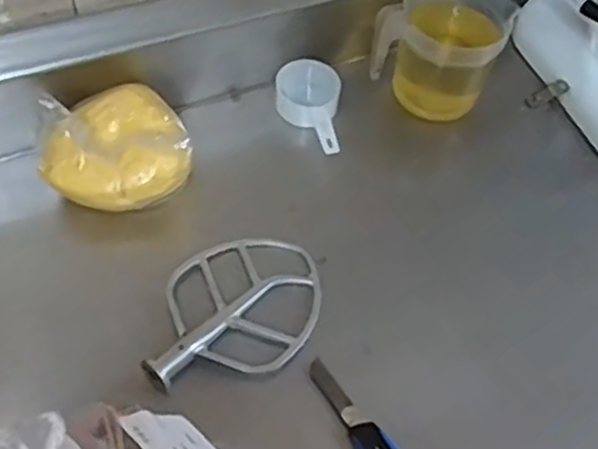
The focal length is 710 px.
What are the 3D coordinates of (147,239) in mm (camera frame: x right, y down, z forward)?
(-187, 17, 888)

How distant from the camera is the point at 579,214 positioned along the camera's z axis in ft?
3.194

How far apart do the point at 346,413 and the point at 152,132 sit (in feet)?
1.208

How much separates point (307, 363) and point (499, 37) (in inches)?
19.30

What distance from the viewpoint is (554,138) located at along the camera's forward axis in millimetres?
965

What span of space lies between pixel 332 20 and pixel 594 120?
384 mm

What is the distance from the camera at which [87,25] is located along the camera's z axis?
82.6 cm

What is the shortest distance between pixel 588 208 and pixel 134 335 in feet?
2.056

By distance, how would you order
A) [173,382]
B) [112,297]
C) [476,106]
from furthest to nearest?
[476,106] > [112,297] > [173,382]

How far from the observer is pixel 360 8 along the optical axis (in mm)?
932

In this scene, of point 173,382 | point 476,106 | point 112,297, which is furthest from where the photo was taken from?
point 476,106

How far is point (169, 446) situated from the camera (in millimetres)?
549

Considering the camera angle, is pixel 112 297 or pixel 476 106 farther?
pixel 476 106

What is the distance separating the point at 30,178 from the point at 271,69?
36.3cm

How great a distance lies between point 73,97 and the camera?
2.995ft

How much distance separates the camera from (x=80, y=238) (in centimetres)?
85.6

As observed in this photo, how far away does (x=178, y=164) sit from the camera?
2.642ft

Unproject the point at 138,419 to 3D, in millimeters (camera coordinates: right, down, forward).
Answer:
(-123, 149, 560)

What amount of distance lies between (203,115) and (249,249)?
0.682ft

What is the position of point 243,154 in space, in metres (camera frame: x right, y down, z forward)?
(-0.074, -0.095, 0.948)

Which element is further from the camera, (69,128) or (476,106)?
(476,106)

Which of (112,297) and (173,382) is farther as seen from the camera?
(112,297)

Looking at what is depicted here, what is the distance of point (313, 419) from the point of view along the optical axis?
2.374 feet
